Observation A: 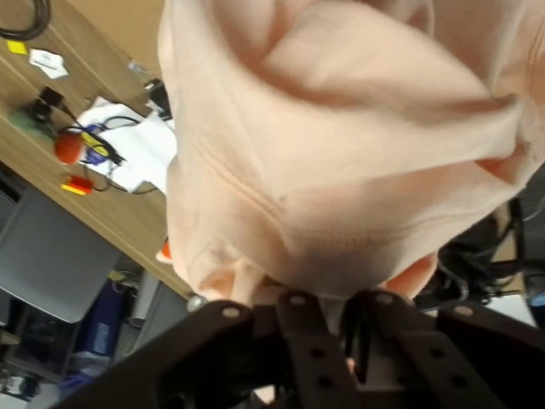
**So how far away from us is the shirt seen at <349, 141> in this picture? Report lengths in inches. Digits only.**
5.1

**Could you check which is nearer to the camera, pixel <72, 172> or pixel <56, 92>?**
pixel <56, 92>

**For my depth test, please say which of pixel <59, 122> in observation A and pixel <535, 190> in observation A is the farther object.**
pixel <535, 190> in observation A

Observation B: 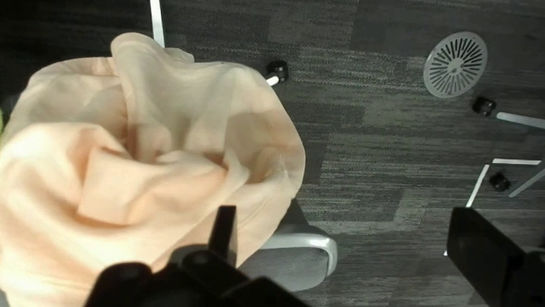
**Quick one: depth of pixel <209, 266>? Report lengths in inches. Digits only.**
4.4

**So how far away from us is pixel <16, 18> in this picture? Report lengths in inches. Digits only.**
43.2

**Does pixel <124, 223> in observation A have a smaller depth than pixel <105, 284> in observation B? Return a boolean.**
False

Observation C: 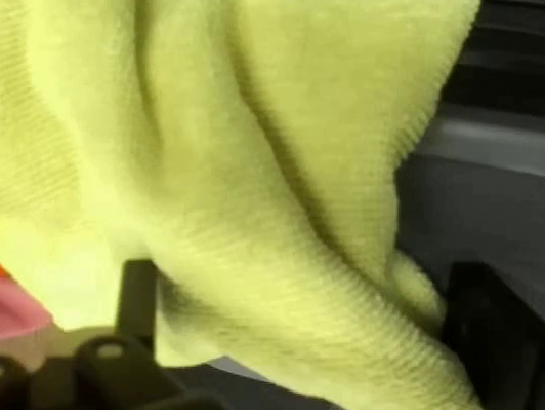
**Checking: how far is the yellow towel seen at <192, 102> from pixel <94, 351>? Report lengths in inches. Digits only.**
2.4

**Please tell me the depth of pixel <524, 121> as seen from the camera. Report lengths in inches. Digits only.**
6.3

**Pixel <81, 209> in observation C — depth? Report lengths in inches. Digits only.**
6.4

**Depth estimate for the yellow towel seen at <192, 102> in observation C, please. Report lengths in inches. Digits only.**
6.2

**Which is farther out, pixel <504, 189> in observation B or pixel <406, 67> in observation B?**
pixel <504, 189> in observation B

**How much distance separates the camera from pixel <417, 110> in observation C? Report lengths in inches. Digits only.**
6.0

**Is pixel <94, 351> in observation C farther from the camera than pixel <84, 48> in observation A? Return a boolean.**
False

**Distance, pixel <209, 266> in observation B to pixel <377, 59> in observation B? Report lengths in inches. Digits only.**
51.2

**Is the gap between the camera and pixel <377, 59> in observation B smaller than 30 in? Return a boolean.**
False

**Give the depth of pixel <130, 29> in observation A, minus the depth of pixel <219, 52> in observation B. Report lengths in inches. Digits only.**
-23.5

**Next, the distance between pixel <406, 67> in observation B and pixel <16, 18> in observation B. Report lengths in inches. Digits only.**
46.6

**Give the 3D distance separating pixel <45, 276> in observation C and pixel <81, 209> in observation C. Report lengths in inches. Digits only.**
0.8

